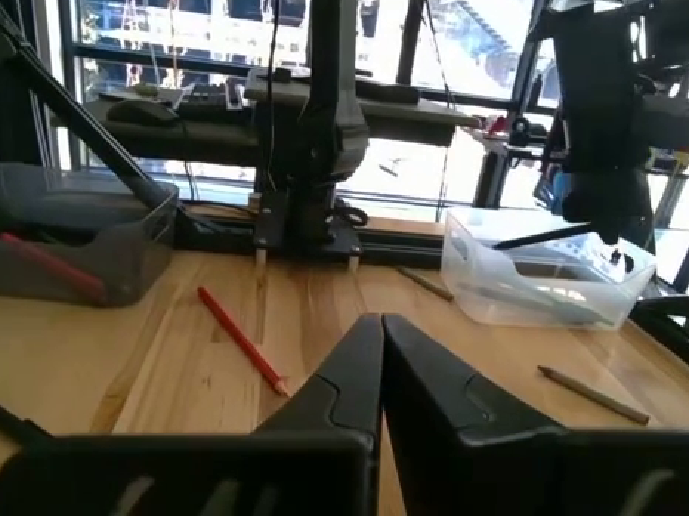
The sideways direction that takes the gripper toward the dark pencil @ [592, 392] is right.
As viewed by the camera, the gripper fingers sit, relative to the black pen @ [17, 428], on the right.
